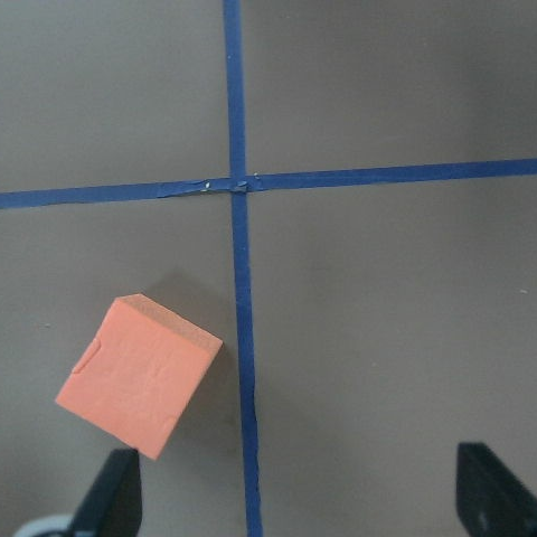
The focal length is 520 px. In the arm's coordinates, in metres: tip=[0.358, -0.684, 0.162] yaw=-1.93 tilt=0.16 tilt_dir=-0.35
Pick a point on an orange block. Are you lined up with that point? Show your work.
Orange block: pixel (133, 383)
Where the gripper would land: (278, 380)
Gap right in the picture ≈ -0.074 m
Gap up in the picture ≈ 0.010 m
Picture right, in the arm's axes = (cos(yaw), sin(yaw)) = (cos(-1.93), sin(-1.93)) = (-0.352, -0.936)
Picture up, in the arm's axes = (-sin(yaw), cos(yaw)) = (0.936, -0.352)
Move = gap right × picture right + gap up × picture up = -0.074 × (-0.352, -0.936) + 0.010 × (0.936, -0.352) = (0.035, 0.066) m
New position = tip + move = (0.358, -0.684) + (0.035, 0.066) = (0.393, -0.618) m
Length of the move = √(0.035² + 0.066²) = 0.075 m
Lined up (within 0.02 m)? 0.075 ≥ 0.02, so no
